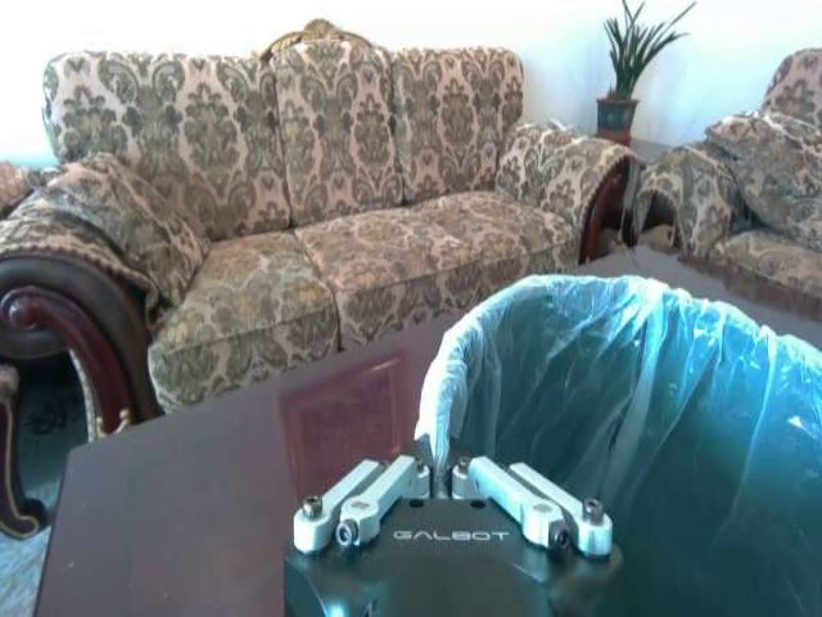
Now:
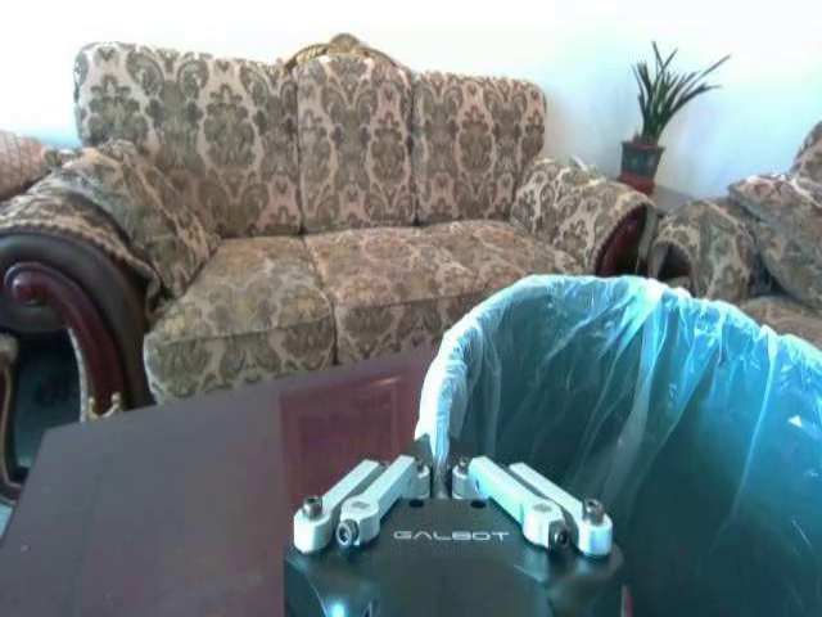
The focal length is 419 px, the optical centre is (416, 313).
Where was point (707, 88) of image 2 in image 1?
[675, 36]
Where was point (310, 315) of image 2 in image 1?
[312, 305]
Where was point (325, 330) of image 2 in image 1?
[328, 319]
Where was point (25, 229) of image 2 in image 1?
[17, 253]
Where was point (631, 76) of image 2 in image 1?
[602, 33]
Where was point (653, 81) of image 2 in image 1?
[623, 36]
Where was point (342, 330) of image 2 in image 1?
[345, 317]
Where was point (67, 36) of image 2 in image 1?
[30, 50]
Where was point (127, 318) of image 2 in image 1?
[129, 331]
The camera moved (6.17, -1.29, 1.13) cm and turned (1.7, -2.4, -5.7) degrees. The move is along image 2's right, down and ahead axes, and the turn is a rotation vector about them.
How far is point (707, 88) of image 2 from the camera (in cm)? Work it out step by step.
Same point in image 1: (675, 36)
Lens distortion: small, but non-square pixels can throw off triangulation
Estimated depth ≈ 274.0 cm
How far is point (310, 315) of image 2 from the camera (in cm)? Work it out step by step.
Same point in image 1: (312, 305)
Lens distortion: small
With the camera's turn undone = (312, 305) rotated by (-1.7, 2.4, 5.7) degrees = (331, 308)
Shift in x = 331 - 310 = 21 px
Pixels from centre = 331 - 416 = -85 px
Depth = (focal length · move right - pixels from centre · move ahead) / shift = (419 · 6.17 - (-85) · 1.13) / 21 = (2585.23 - (-96.05)) / 21 = 2681.28 / 21 = 127.7 cm
